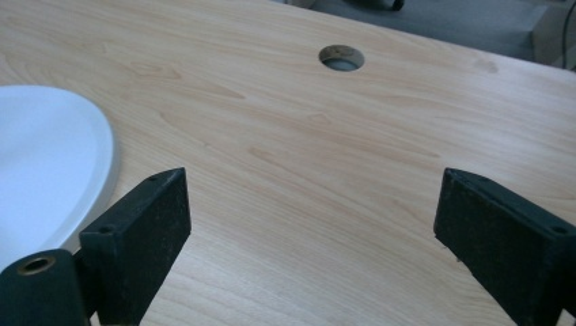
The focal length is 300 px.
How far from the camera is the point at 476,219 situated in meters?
0.08

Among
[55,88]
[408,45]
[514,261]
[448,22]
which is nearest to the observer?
[514,261]

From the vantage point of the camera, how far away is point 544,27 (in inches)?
56.09

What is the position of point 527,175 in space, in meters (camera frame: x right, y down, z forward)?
(0.188, 0.010, 0.229)

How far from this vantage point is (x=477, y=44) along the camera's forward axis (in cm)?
142.5

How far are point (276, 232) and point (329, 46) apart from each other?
0.23m

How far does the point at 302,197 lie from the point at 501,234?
146 mm

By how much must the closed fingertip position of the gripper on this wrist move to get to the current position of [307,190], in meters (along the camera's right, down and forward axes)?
(0.006, 0.014, 0.103)

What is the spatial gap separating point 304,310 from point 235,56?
255 millimetres

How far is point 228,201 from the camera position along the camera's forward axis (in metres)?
0.21

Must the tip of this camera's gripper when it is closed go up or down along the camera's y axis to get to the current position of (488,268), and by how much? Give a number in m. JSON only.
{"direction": "down", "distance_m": 0.022}

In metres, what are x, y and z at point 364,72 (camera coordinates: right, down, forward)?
(0.079, -0.092, 0.303)

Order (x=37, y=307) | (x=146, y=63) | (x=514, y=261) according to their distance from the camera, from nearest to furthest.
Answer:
(x=37, y=307), (x=514, y=261), (x=146, y=63)

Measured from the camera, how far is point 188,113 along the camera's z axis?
26.1 centimetres

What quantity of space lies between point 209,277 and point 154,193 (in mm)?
118

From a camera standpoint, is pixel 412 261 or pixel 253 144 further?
pixel 253 144

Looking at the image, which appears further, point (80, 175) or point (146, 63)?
point (146, 63)

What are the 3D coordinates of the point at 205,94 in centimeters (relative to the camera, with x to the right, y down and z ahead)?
(-7.7, -6.4, 27.7)

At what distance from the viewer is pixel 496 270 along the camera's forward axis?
75 millimetres

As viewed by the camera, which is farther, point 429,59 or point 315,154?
point 429,59

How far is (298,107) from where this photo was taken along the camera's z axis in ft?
0.88

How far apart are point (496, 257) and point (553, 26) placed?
6.035ft

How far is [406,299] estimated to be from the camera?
0.17 m

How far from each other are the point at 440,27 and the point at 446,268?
1676 mm

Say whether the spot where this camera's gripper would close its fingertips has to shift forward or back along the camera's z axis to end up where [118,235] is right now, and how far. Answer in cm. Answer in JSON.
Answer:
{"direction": "back", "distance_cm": 5.2}

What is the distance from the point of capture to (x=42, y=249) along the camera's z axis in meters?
0.18

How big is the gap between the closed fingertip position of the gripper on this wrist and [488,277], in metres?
0.06
